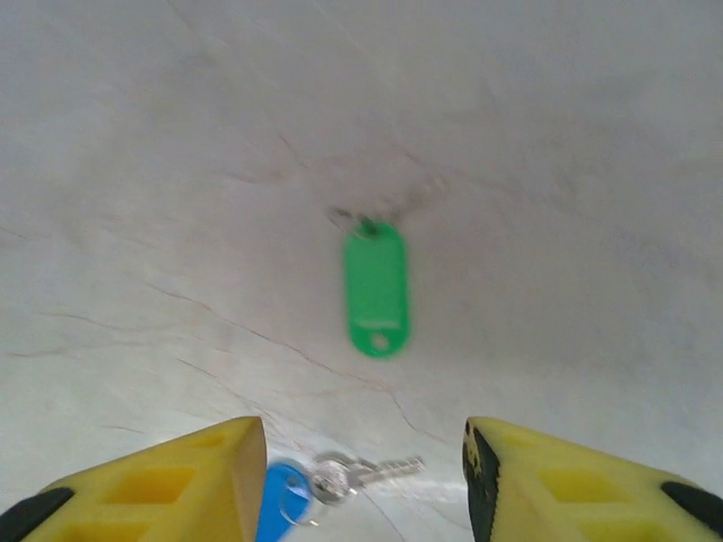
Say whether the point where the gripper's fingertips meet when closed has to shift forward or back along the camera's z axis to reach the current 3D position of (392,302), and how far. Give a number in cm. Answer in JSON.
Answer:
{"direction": "forward", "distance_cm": 6.1}

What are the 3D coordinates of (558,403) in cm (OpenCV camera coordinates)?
(6.9, 4.5, 15.0)

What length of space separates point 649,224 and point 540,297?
0.04 meters

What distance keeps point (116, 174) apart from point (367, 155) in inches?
3.96

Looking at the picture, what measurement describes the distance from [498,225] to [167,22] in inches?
5.81

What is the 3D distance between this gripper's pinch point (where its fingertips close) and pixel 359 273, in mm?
72

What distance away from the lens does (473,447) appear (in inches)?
3.26

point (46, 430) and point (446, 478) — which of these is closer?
point (446, 478)

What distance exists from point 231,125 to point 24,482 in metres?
0.17

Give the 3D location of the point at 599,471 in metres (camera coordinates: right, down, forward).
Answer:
(0.037, 0.031, 0.068)

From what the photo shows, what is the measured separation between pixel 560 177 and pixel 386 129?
62mm

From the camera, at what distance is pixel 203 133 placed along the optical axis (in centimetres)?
16.9

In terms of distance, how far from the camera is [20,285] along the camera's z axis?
0.18m

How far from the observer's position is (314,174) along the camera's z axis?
162mm

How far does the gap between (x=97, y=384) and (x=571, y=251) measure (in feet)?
0.61

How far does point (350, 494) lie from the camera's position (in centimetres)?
16.3

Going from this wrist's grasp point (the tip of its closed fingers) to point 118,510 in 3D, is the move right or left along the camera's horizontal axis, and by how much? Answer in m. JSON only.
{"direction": "left", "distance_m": 0.033}

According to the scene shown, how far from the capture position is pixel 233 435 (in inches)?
3.16

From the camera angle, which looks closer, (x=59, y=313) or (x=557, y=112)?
(x=557, y=112)

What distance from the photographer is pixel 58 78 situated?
17.8 cm

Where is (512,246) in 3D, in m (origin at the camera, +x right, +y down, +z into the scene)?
(0.053, -0.009, 0.152)

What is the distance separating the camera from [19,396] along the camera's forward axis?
18.4cm

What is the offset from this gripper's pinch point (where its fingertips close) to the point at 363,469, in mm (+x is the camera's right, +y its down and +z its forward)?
(1, 37, 69)

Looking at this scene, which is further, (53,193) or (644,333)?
(53,193)

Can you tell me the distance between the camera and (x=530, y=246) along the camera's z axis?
15.1 cm
